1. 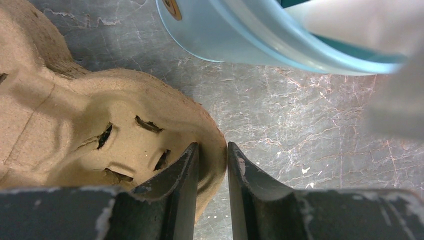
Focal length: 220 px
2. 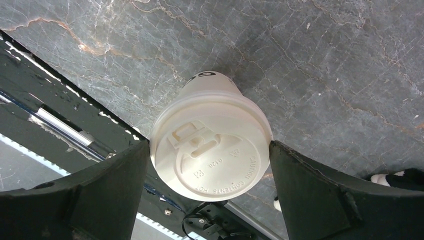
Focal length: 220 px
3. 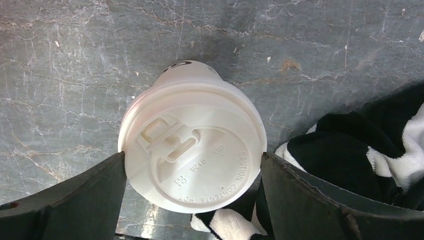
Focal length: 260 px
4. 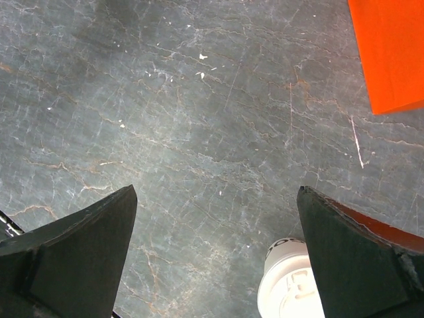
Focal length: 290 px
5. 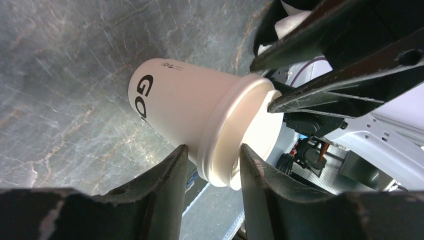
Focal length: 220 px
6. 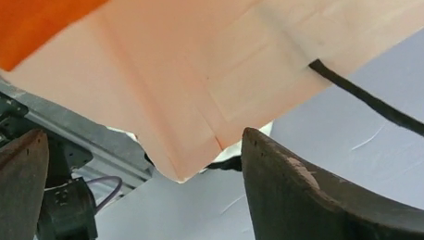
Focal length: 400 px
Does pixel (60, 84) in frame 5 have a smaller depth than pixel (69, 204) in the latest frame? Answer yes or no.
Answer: Yes
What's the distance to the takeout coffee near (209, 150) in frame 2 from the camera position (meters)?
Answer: 0.140
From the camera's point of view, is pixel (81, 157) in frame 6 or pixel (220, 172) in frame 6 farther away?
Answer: pixel (220, 172) in frame 6
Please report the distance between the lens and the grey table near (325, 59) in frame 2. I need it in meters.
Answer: 0.234
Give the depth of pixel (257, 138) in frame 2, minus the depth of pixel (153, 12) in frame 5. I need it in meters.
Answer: -0.043
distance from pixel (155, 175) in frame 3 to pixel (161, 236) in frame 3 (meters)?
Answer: 0.233
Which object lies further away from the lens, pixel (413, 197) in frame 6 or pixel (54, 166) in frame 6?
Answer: pixel (413, 197) in frame 6
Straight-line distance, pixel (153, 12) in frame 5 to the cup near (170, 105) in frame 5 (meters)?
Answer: 0.089
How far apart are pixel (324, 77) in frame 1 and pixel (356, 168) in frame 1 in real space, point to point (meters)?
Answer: 0.136
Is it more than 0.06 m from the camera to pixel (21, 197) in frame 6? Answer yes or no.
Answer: Yes
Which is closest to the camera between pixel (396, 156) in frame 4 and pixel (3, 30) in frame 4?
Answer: pixel (396, 156) in frame 4
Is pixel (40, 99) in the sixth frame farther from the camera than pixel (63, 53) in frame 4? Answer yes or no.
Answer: Yes
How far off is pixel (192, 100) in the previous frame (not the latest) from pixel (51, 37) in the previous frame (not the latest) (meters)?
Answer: 0.097
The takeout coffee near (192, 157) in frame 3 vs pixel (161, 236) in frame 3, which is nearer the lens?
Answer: takeout coffee near (192, 157) in frame 3
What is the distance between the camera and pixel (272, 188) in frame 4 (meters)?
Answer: 0.375
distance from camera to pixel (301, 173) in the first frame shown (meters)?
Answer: 0.256
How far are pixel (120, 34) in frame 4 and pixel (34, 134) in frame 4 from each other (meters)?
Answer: 0.186
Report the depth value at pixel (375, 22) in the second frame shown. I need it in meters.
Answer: 0.217
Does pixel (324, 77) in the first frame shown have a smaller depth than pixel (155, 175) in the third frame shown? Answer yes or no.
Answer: No
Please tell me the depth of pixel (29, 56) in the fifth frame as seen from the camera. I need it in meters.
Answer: 0.131
